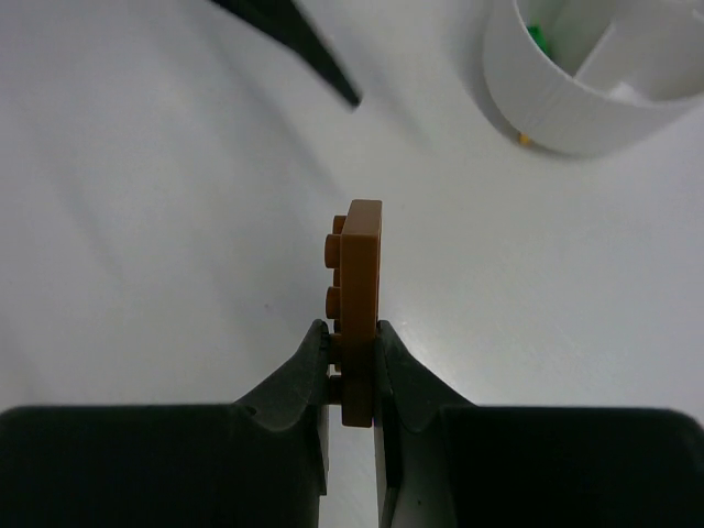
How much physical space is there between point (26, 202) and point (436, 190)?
30.9cm

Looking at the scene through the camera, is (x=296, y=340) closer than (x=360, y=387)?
No

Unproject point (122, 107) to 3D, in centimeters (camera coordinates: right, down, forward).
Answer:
(-18.4, -12.5, 33.6)

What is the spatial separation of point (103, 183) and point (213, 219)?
0.297 feet

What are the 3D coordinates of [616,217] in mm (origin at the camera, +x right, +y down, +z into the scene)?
(195, -37, 323)

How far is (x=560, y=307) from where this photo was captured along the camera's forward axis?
0.31m

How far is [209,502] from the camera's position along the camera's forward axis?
3.3 cm

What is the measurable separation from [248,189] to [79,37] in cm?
19.1

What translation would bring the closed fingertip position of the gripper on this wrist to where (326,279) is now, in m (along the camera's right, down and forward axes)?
(-0.021, -0.014, 0.166)

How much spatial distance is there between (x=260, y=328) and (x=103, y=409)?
0.921 ft

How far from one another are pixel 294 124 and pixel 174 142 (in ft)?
0.31

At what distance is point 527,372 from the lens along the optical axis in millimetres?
305

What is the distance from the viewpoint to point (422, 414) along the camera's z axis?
74 millimetres

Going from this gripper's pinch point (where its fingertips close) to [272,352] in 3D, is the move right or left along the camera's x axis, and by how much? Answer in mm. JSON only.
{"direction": "left", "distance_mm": 58}

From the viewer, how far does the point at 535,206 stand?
324 millimetres

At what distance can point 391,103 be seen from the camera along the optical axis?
33.7 centimetres

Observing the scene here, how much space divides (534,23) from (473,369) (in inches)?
9.67

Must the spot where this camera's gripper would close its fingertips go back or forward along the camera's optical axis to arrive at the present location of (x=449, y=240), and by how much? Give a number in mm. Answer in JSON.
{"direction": "forward", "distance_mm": 171}

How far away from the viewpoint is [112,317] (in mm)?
310

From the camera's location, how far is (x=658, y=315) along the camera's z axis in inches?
12.26

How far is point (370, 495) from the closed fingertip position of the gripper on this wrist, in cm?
19.4

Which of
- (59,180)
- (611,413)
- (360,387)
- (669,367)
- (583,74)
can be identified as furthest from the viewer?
(59,180)

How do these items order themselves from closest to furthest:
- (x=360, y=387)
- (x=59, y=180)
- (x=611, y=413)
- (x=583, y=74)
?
(x=611, y=413), (x=360, y=387), (x=583, y=74), (x=59, y=180)

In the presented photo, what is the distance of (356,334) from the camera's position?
120 millimetres

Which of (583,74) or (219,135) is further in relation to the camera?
(219,135)

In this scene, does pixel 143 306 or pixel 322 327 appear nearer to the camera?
pixel 322 327

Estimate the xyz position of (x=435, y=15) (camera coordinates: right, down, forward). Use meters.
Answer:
(0.063, -0.204, 0.349)
